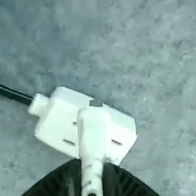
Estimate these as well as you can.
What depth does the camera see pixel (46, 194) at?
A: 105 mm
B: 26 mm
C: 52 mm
A

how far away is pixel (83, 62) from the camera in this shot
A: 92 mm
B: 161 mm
B

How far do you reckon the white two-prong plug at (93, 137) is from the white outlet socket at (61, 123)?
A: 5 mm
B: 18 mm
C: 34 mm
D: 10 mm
C

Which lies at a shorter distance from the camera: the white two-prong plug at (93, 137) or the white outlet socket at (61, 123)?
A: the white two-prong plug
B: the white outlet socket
A

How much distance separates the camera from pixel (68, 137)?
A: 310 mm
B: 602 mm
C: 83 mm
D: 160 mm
D

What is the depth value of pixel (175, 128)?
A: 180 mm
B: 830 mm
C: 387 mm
A

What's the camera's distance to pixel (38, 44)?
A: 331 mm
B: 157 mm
B

